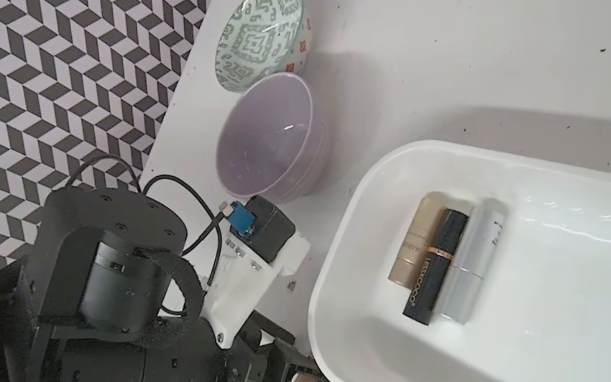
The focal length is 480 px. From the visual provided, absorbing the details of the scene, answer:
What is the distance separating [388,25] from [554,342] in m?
0.290

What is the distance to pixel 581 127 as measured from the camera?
1.131 ft

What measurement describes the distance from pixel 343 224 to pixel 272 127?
0.164m

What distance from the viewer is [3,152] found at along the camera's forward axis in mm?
561

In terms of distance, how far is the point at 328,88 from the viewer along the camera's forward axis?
48.5cm

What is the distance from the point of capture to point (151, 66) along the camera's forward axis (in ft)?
2.269

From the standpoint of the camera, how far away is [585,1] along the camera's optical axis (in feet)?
1.236

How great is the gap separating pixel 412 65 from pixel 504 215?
154mm

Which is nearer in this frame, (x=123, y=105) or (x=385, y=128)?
(x=385, y=128)

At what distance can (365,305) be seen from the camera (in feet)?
1.240

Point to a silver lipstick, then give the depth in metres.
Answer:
(475, 263), 0.340 metres

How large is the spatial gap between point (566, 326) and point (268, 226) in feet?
0.610

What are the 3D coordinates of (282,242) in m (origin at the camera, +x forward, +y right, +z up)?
(0.307, -0.016, -0.032)

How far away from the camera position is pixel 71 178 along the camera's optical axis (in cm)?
62.3

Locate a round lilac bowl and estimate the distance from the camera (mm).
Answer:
[266, 142], 495 mm

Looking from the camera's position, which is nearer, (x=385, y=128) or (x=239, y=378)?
(x=239, y=378)

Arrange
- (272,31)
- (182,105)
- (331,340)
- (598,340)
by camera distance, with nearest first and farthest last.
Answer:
(598,340) < (331,340) < (272,31) < (182,105)

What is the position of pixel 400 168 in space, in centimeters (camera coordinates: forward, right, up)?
(36.6, 6.7, 1.3)

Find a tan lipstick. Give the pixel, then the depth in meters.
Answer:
[414,250], 0.357 meters

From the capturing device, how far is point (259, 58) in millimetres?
551
